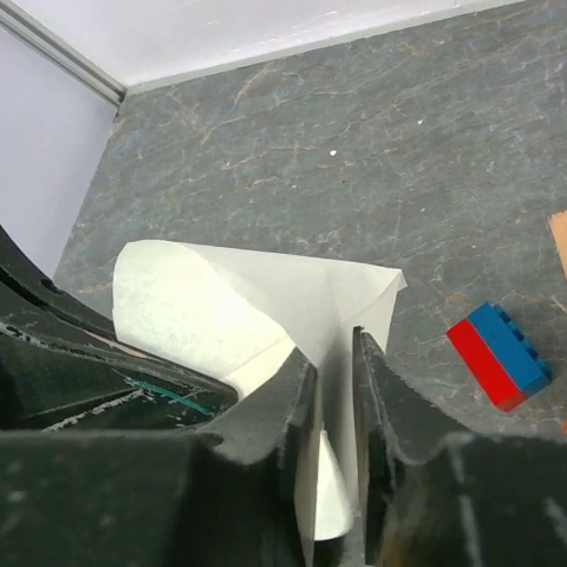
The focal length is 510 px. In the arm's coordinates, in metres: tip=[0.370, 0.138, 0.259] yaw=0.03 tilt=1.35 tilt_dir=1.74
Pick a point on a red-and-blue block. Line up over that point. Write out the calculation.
Red-and-blue block: at (509, 371)
Going straight down, the gripper lands at: (337, 342)
Error right in the picture: about 0.001 m
Error up in the picture: about 0.042 m (as if seen from straight overhead; perspective puts the point's pixel below the landing spot)
Picture right, in the arm's axes = (cos(yaw), sin(yaw)) = (cos(0.03), sin(0.03)) = (1.000, 0.030)
Picture up, in the arm's axes = (-sin(yaw), cos(yaw)) = (-0.030, 1.000)
Move = error right * picture right + error up * picture up = 0.001 * (1.000, 0.030) + 0.042 * (-0.030, 1.000) = (0.000, 0.042) m
New position = tip + move = (0.370, 0.138) + (0.000, 0.042) = (0.370, 0.180) m
Length of the move = sqrt(0.000^2 + 0.042^2) = 0.042 m
Lined up before moving (within 0.02 m)? 0.042 >= 0.02, so no
